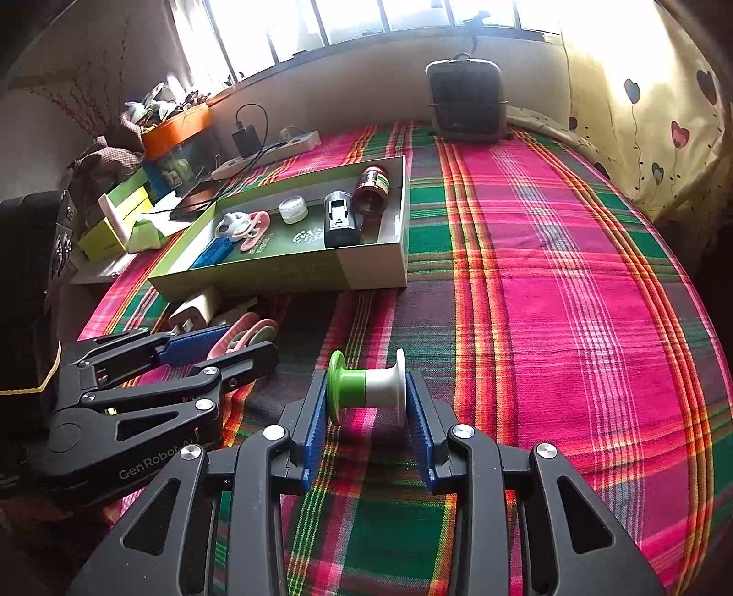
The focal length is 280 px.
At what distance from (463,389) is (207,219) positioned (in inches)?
12.93

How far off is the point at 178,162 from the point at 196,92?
0.692 feet

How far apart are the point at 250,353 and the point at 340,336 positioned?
5.3 cm

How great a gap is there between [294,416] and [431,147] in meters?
0.396

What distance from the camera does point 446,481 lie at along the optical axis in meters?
0.063

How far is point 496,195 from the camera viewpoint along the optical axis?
231 mm

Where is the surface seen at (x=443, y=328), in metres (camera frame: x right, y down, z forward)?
(0.044, 0.011, 0.151)

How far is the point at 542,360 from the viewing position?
122 mm

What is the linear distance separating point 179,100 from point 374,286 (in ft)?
2.576

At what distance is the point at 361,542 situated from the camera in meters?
0.087

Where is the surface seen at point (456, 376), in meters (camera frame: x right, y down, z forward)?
(0.045, 0.034, 0.131)

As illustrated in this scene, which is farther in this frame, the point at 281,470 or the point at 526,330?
the point at 526,330

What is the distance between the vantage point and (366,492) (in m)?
0.103

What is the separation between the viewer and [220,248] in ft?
0.829

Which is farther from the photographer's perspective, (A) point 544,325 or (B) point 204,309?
(B) point 204,309

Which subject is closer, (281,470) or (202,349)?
(281,470)

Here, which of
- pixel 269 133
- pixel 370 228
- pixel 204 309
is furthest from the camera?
pixel 269 133

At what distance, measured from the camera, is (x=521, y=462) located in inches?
2.50

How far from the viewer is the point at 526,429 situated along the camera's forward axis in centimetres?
10.3

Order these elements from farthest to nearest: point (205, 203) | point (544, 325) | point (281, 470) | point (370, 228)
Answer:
point (205, 203), point (370, 228), point (544, 325), point (281, 470)

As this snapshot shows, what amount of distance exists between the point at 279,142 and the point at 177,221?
0.273m

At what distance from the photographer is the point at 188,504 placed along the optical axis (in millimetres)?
44

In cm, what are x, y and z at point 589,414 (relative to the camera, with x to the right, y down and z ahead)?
(10.7, 5.1, 9.5)
